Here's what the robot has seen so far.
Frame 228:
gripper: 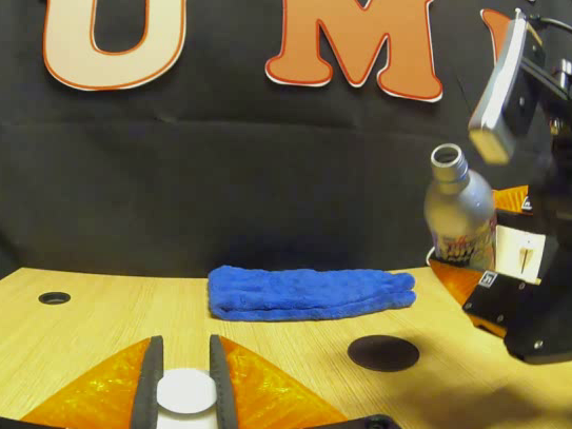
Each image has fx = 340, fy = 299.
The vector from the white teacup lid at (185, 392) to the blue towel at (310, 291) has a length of 18.0 in.
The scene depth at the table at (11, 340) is 11.6 in.
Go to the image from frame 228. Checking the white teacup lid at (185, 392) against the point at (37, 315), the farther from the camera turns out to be the point at (37, 315).
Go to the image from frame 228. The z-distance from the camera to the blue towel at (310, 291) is 21.3 in.
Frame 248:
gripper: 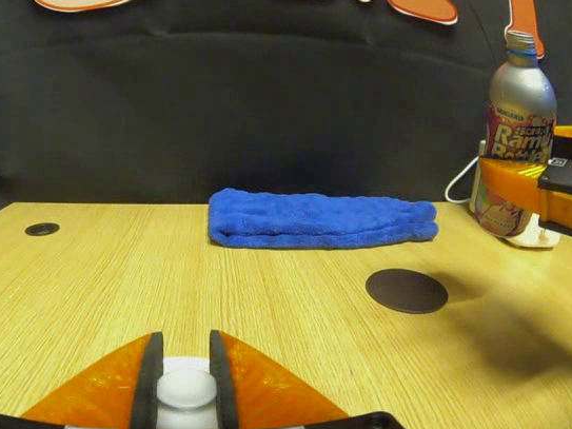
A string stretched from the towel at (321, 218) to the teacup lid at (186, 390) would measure 15.9 in.
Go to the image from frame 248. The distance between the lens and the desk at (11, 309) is 9.1 in.
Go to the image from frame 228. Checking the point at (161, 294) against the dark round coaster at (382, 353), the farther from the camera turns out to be the point at (161, 294).
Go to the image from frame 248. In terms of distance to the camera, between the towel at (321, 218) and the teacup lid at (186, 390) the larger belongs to the towel.
